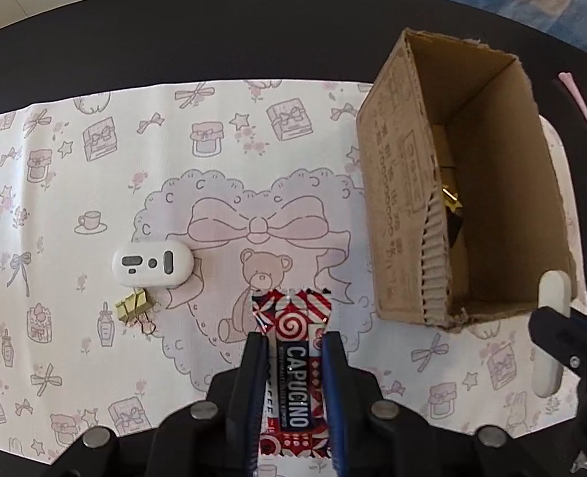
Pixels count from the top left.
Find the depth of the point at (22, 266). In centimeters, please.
27.8 centimeters from the camera.
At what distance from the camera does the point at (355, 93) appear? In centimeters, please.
Depth: 34.0 centimeters.
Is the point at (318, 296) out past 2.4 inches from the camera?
Yes.
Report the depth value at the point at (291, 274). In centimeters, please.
About 30.4 centimeters from the camera.
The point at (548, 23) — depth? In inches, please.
I'd estimate 20.2 inches.
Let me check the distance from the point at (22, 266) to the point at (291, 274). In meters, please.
0.269 meters
